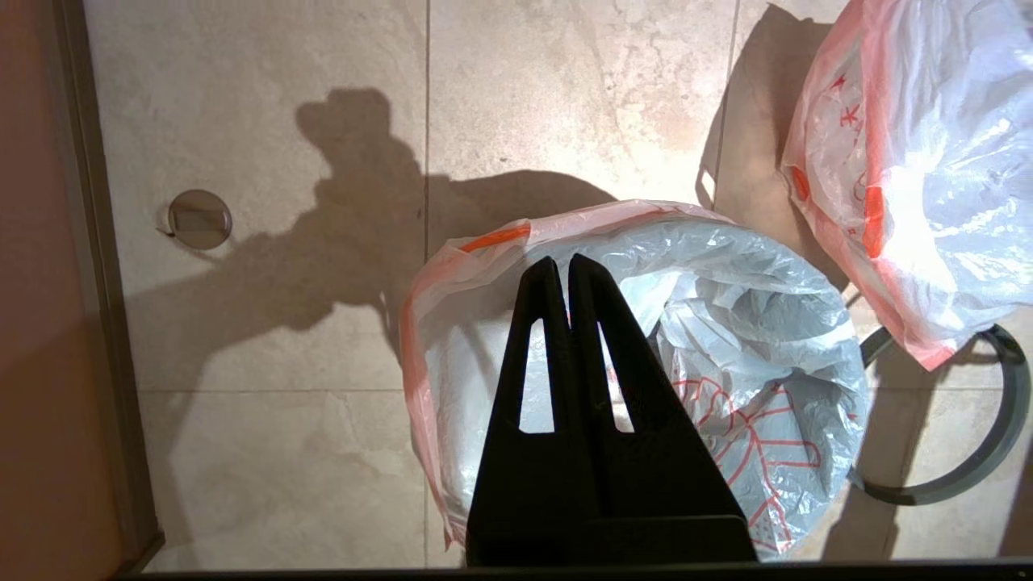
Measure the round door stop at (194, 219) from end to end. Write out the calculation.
Real span ≈ 6.3 cm
Edges: (168, 219), (232, 219)
Span in the image = 232 − 168 = 64 px
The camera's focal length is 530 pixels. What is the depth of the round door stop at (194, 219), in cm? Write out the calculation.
Depth = focal length × real span / span in the image = 530 × 6.3 / 64 = 52.2 cm
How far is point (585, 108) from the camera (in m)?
0.539
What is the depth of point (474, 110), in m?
0.532
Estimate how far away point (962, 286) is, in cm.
34.6
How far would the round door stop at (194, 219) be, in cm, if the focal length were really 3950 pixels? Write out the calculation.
Depth = focal length × real span / span in the image = 3950 × 6.3 / 64 = 388.8 cm
